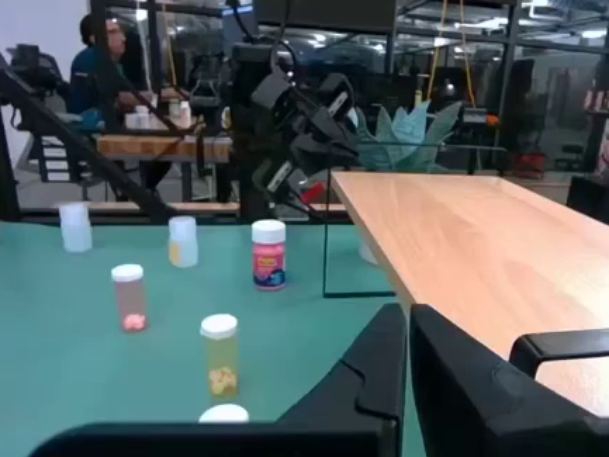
Query: From the camera, how far is the pink bottle at [267, 229]? (in inches) Roughly is fine. Format: JSON
Result: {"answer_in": 20}
Query: Do we move right or left to line up with the pink bottle at [267, 229]? Format: JSON
Result: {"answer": "left"}
